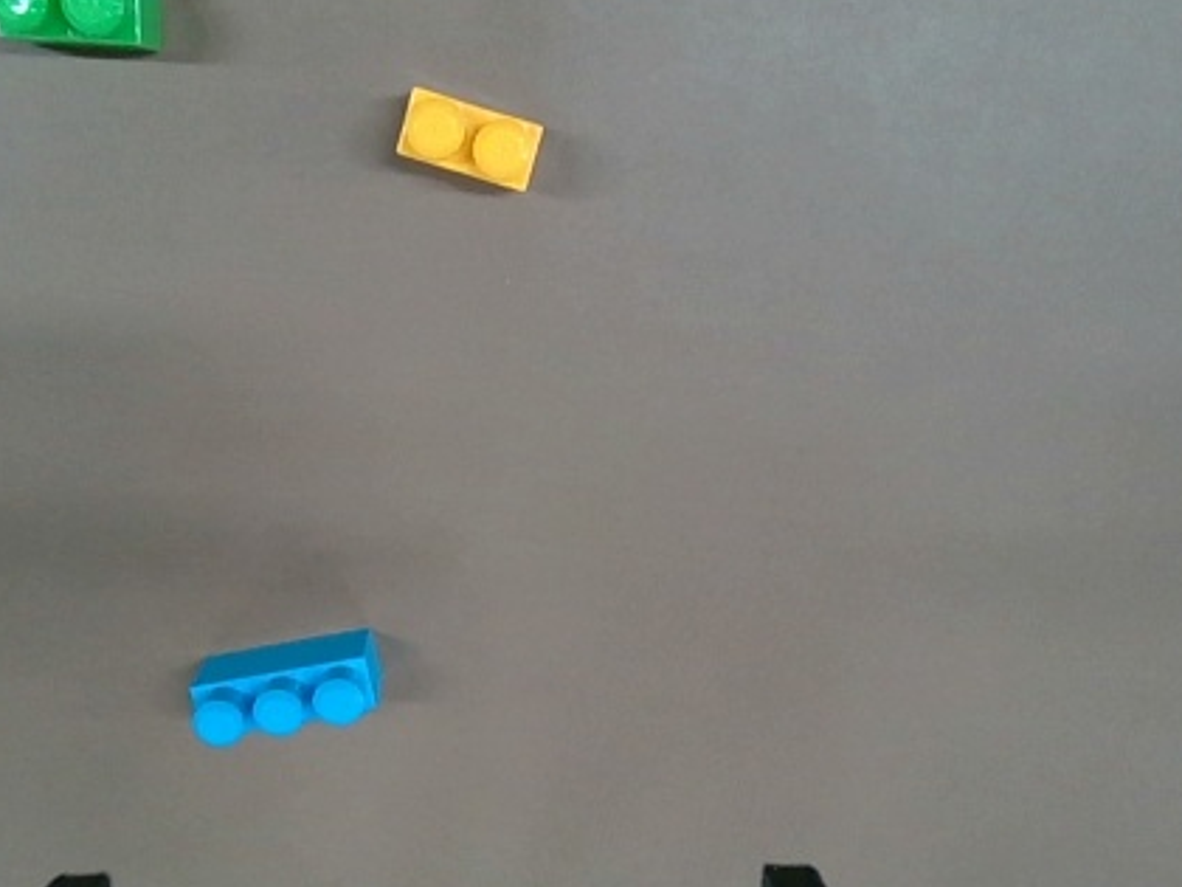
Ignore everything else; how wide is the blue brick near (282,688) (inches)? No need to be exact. 2 in.
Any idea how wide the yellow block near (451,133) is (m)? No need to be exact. 0.03 m.
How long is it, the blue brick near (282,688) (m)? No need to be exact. 0.10 m.
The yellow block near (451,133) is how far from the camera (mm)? 494 mm.
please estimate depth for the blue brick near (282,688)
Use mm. 581 mm.
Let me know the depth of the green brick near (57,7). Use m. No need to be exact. 0.47 m.
